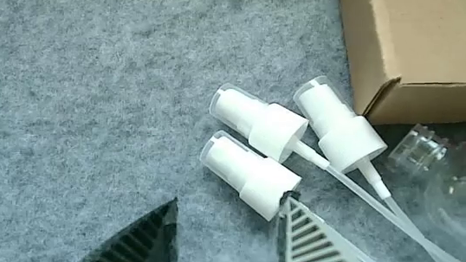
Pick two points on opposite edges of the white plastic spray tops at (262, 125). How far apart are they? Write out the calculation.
True span ≈ 4.9 cm
Edges: (212, 100), (315, 151)
Span in the image = √((315 - 212)² + (151 - 100)²) = 115 px
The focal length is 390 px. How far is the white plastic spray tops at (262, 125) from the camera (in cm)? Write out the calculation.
Depth = focal length × true span / span in the image = 390 × 4.9 / 115 = 16.6 cm
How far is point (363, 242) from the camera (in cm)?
16.5
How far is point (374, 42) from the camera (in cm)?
15.3
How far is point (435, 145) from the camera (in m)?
0.145
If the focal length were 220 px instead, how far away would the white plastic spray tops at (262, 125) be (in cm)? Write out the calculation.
Depth = focal length × true span / span in the image = 220 × 4.9 / 115 = 9.4 cm
